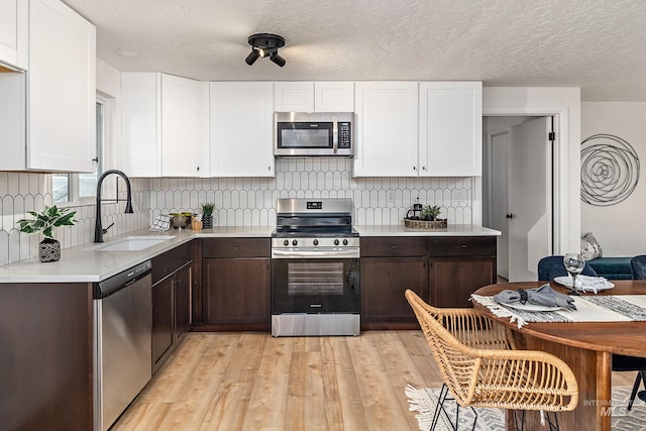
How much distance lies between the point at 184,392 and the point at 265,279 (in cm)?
133

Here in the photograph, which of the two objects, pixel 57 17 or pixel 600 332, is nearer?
pixel 600 332

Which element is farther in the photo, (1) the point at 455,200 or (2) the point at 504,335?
(1) the point at 455,200

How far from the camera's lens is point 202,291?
399 centimetres

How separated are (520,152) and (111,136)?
14.4 feet

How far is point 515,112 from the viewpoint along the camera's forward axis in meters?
4.56

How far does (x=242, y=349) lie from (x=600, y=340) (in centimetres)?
273

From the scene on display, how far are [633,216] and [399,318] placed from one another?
11.9ft

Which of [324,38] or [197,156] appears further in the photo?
[197,156]

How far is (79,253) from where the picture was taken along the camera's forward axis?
2.81 meters

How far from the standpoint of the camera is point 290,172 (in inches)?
181

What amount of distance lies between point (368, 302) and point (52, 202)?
101 inches

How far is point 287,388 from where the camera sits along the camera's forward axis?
291cm

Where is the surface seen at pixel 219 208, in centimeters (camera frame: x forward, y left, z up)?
(462, 105, 7)

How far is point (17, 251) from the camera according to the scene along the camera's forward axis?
2.54 metres

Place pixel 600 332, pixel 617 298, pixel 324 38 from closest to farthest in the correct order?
pixel 600 332, pixel 617 298, pixel 324 38

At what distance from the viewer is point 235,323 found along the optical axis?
4.02 meters

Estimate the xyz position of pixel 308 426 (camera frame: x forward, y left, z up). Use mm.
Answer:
(2424, 78, -1127)

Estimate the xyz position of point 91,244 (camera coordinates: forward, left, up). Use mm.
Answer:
(3258, 1664, -210)

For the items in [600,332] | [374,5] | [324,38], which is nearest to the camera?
[600,332]

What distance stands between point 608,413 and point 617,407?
4.38ft

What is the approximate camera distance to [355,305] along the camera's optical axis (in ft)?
13.0

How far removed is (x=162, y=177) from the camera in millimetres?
4039
